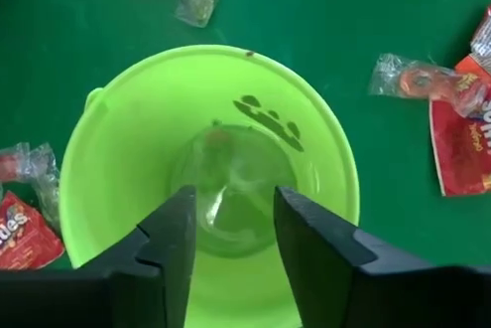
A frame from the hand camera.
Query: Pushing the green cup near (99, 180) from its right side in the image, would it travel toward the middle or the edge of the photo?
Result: the edge
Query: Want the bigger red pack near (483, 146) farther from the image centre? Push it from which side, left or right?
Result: left
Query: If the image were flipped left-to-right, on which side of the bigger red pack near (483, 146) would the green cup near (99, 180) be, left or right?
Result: right
